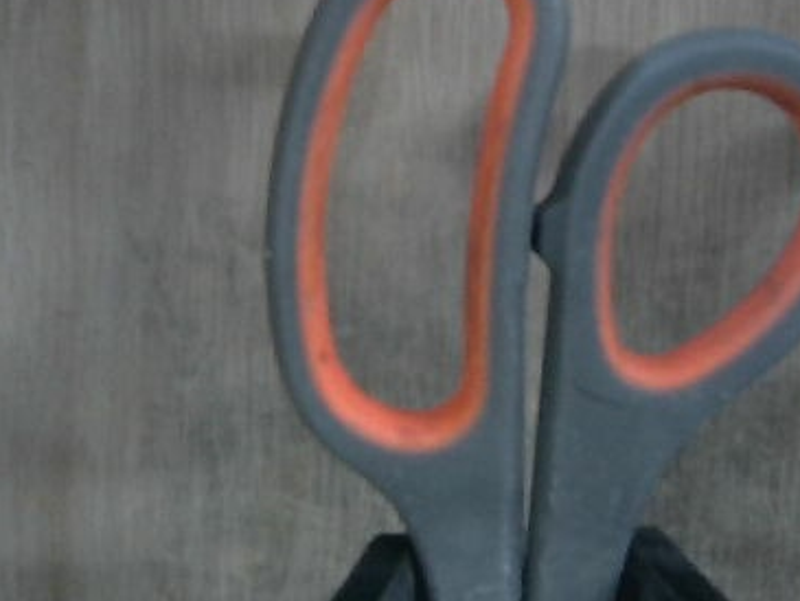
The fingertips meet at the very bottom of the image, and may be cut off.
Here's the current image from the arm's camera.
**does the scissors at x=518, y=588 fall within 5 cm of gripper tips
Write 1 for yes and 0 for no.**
1

